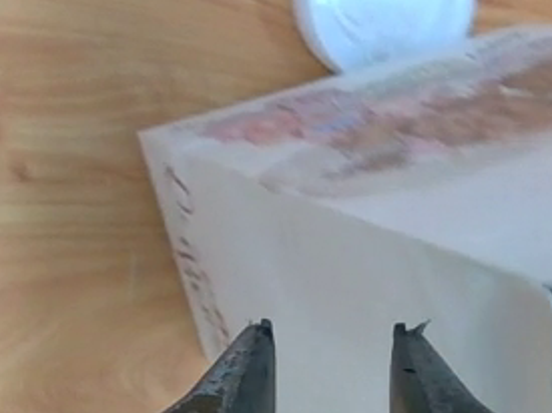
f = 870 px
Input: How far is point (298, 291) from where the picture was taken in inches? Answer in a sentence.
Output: Point (298, 291) sits 9.5 in from the camera.
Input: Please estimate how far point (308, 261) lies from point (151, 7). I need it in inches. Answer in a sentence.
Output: Point (308, 261) and point (151, 7) are 8.7 in apart.
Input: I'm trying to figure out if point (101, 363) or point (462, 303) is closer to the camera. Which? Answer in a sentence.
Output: For point (101, 363) versus point (462, 303), closer to the camera is point (462, 303).
